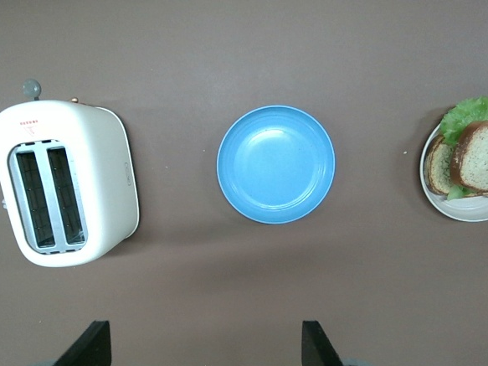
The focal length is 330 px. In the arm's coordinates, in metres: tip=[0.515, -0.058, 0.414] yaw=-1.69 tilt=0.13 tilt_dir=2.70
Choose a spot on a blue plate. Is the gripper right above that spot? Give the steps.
Blue plate: pixel (276, 155)
Going straight down, the gripper lands at: (231, 190)
Gap right in the picture: about 0.079 m
Gap up in the picture: about 0.058 m
Picture right, in the arm's axes = (cos(yaw), sin(yaw)) = (cos(-1.69), sin(-1.69)) = (-0.119, -0.993)
Picture up, in the arm's axes = (-sin(yaw), cos(yaw)) = (0.993, -0.119)
Move = gap right * picture right + gap up * picture up = 0.079 * (-0.119, -0.993) + 0.058 * (0.993, -0.119) = (0.048, -0.085) m
New position = tip + move = (0.515, -0.058) + (0.048, -0.085) = (0.563, -0.143) m
Length of the move = sqrt(0.048^2 + (-0.085)^2) = 0.098 m
Lined up (within 0.02 m)? 0.098 >= 0.02, so no
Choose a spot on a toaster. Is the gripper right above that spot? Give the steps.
Toaster: pixel (64, 161)
Going straight down, the gripper lands at: (231, 190)
Gap right in the picture: about -0.220 m
Gap up in the picture: about 0.065 m
Picture right, in the arm's axes = (cos(yaw), sin(yaw)) = (cos(-1.69), sin(-1.69)) = (-0.119, -0.993)
Picture up, in the arm's axes = (-sin(yaw), cos(yaw)) = (0.993, -0.119)
Move = gap right * picture right + gap up * picture up = -0.220 * (-0.119, -0.993) + 0.065 * (0.993, -0.119) = (0.091, 0.211) m
New position = tip + move = (0.515, -0.058) + (0.091, 0.211) = (0.606, 0.153) m
Length of the move = sqrt(0.091^2 + 0.211^2) = 0.230 m
Lined up (within 0.02 m)? 0.230 >= 0.02, so no
